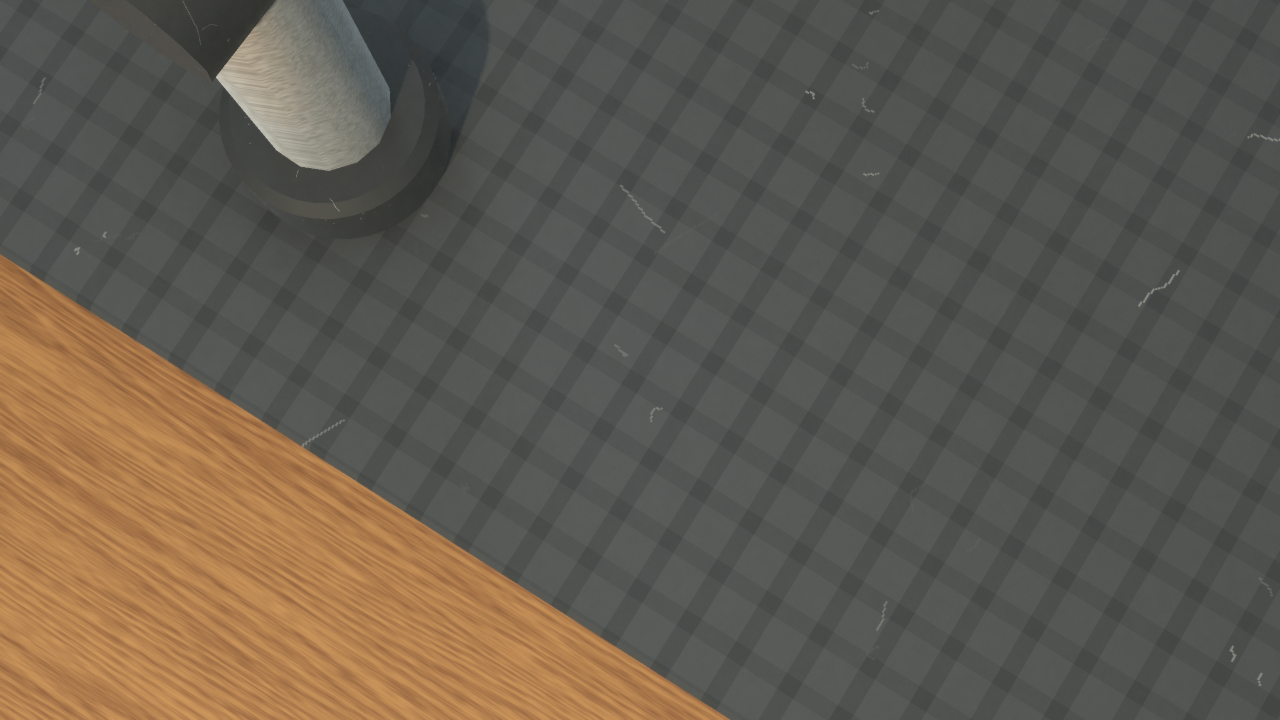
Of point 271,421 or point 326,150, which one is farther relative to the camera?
point 271,421

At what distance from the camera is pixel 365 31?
1.751 feet

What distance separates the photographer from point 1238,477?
21.25 inches

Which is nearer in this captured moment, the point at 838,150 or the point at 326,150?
the point at 326,150

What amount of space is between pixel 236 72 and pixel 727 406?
194 millimetres

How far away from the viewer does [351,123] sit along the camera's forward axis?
49.8 cm

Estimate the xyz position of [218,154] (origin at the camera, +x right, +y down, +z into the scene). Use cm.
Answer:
(-14.0, -6.8, 56.5)

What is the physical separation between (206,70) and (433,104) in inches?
6.24

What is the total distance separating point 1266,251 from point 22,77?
41.5cm

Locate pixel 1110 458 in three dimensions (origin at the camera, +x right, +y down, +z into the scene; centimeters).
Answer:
(15.0, 3.1, 54.2)

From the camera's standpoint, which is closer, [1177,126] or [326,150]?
[326,150]

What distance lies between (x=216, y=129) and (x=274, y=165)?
0.050 metres

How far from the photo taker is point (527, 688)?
1142mm

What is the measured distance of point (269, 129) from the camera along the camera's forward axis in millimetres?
490

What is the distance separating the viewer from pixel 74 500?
3.836ft

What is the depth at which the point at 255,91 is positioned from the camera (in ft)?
1.483

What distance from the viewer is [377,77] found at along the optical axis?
50.8 cm

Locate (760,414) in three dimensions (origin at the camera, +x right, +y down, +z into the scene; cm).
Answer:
(3.9, 1.8, 54.7)

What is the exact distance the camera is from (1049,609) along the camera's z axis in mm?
535

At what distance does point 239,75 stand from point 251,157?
0.091 m

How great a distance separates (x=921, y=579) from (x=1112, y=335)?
0.101 meters
